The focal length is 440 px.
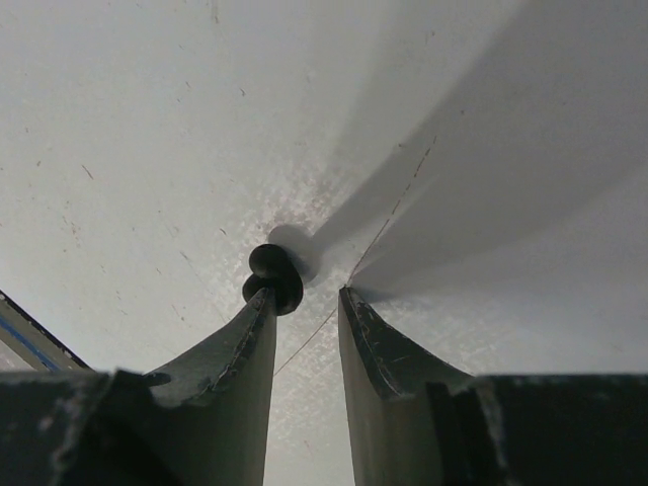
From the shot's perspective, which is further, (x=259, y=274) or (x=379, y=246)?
(x=259, y=274)

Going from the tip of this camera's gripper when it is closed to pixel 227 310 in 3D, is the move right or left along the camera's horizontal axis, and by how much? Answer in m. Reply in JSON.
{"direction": "left", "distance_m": 0.038}

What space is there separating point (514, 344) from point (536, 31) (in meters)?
0.085

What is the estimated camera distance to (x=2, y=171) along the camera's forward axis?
0.226 meters

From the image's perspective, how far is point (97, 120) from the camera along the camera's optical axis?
0.160 m

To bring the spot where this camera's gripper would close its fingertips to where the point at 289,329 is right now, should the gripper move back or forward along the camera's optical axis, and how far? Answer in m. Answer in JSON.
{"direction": "forward", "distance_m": 0.031}

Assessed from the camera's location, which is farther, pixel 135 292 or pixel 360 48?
pixel 135 292

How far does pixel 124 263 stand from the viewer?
0.219 metres

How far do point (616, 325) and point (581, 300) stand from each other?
0.010 m

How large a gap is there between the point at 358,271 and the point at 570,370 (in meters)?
0.066

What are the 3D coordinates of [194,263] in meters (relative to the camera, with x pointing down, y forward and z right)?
(0.009, 0.186, -0.056)

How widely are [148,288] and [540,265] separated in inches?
7.19

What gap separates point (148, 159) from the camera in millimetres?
159

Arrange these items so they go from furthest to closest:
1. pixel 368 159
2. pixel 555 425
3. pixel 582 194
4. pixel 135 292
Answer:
pixel 135 292 > pixel 368 159 > pixel 582 194 > pixel 555 425

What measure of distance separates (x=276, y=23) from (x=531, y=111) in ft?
0.203

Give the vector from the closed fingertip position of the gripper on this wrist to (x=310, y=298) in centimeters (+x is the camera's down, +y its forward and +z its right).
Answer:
(0.3, 1.2, 0.0)

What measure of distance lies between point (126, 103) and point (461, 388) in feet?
0.484

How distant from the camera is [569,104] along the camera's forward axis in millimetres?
87

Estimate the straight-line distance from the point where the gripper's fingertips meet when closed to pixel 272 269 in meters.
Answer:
0.015

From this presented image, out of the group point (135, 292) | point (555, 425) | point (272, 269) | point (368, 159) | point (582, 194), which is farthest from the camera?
point (135, 292)

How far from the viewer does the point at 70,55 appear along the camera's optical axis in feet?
0.480

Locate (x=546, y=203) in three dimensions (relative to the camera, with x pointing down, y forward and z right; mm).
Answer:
(-9, 100, 50)

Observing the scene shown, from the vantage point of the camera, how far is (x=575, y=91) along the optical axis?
0.085 m

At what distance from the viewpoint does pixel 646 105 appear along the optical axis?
0.081 meters

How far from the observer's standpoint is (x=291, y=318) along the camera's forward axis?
0.175 metres

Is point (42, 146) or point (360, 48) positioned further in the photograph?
point (42, 146)

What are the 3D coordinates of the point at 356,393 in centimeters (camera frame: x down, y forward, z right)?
(3.3, 9.6, 0.7)
